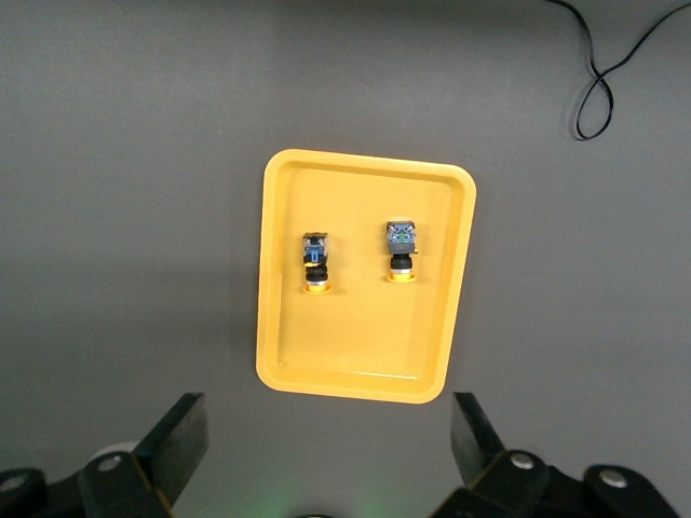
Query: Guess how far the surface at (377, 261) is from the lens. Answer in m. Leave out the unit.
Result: 0.570
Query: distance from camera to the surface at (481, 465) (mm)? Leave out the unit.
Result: 115
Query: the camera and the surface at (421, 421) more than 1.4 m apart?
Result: nope
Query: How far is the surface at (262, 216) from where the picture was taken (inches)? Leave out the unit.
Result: 20.9
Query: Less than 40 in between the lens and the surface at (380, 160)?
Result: yep
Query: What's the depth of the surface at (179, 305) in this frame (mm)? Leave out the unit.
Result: 596
